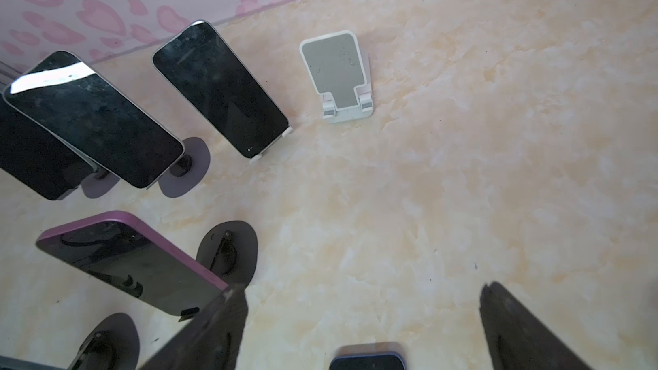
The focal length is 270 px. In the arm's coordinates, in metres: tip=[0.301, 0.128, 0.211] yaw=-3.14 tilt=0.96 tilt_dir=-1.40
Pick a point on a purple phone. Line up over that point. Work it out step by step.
Purple phone: at (108, 243)
Where the gripper would land: (408, 298)
Offset right in the image ≈ -0.199 m
Offset up in the image ≈ 0.030 m
Image right, in the arm's axes = (cos(yaw), sin(yaw)) = (cos(-3.14), sin(-3.14)) = (-1.000, -0.002)
Image up, in the arm's axes = (-sin(yaw), cos(yaw)) = (0.002, -1.000)
Move = offset right × image right + offset up × image up = -0.199 × (-1.000, -0.002) + 0.030 × (0.002, -1.000) = (0.199, -0.030) m
New position = tip + move = (0.301, 0.128) + (0.199, -0.030) = (0.500, 0.098) m
Distance to move = √(0.199² + (-0.030)²) = 0.201 m
Already lined up (within 0.02 m)? 0.201 ≥ 0.02, so no
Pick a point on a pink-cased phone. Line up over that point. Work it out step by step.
Pink-cased phone: at (118, 216)
Where the gripper would land: (408, 298)
Offset right in the image ≈ -0.178 m
Offset up in the image ≈ 0.043 m
Image right, in the arm's axes = (cos(yaw), sin(yaw)) = (cos(-3.14), sin(-3.14)) = (-1.000, -0.002)
Image up, in the arm's axes = (-sin(yaw), cos(yaw)) = (0.002, -1.000)
Move = offset right × image right + offset up × image up = -0.178 × (-1.000, -0.002) + 0.043 × (0.002, -1.000) = (0.178, -0.043) m
New position = tip + move = (0.301, 0.128) + (0.178, -0.043) = (0.479, 0.085) m
Distance to move = √(0.178² + (-0.043)²) = 0.183 m
Already lined up (within 0.02 m)? 0.183 ≥ 0.02, so no
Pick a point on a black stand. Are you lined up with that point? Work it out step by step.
Black stand: at (226, 255)
Where the gripper would land: (408, 298)
Offset right in the image ≈ -0.208 m
Offset up in the image ≈ 0.039 m
Image right, in the arm's axes = (cos(yaw), sin(yaw)) = (cos(-3.14), sin(-3.14)) = (-1.000, -0.002)
Image up, in the arm's axes = (-sin(yaw), cos(yaw)) = (0.002, -1.000)
Move = offset right × image right + offset up × image up = -0.208 × (-1.000, -0.002) + 0.039 × (0.002, -1.000) = (0.208, -0.039) m
New position = tip + move = (0.301, 0.128) + (0.208, -0.039) = (0.509, 0.089) m
Distance to move = √(0.208² + (-0.039)²) = 0.212 m
Lined up (within 0.02 m)? 0.212 ≥ 0.02, so no
